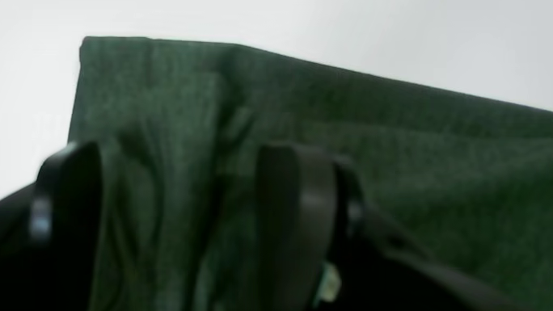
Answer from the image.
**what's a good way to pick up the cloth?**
pinch an edge and lift gently

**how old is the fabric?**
can't tell from the photo

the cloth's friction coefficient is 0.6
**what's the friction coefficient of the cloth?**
0.6

**What's the z-distance of the point at column 477, row 231 from the camera (m)? Tell me briefly.**
Roughly 0.142 m from the viewpoint.

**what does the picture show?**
a dark green piece of fabric lies on a white surface, with blurry black gripper fingers in front of it.

**The point at column 314, row 89 — depth (m)? Answer in a sentence.**
It's roughly 0.143 m from the lens.

